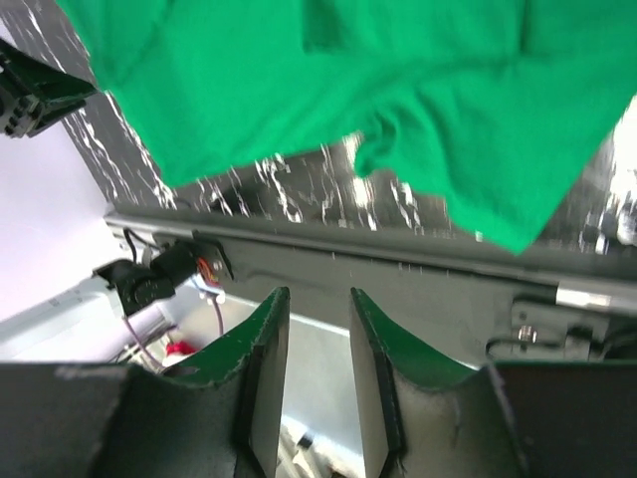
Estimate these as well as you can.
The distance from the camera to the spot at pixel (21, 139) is 70.6 cm.
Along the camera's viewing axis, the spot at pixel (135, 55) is 46.0 cm out.
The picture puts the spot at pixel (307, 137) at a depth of 37.0 cm.
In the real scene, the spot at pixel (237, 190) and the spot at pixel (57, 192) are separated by 49.7 cm, point to point.
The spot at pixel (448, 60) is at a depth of 25.8 cm.
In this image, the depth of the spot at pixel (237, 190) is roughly 49.7 cm.
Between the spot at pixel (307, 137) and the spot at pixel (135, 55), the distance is 25.8 cm.
